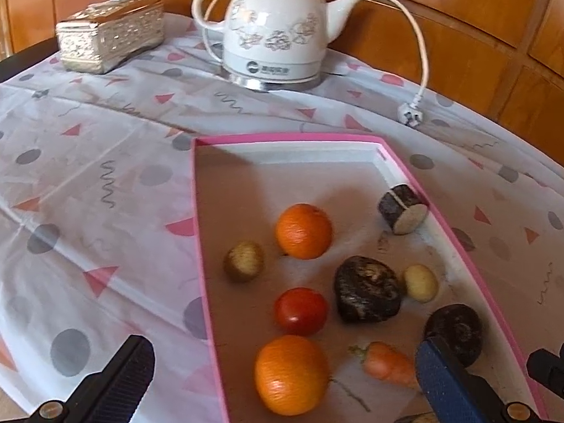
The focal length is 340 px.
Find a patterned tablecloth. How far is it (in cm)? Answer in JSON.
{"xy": [27, 167], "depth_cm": 26.8}
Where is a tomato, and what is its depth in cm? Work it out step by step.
Location: (301, 311)
Edge pixels: (273, 308), (328, 315)
Apparent size = sqrt((328 - 273)^2 + (315 - 308)^2) = 55 px
True size ≈ 3.2 cm
Distance = focal length * true size / apparent size = 340 * 3.2 / 55 = 19.8 cm
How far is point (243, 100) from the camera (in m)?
0.388
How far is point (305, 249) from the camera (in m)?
0.218
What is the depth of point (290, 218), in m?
0.218
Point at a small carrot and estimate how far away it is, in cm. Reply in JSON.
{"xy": [389, 363], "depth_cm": 17.3}
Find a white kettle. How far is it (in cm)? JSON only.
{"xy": [282, 28], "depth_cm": 36.0}
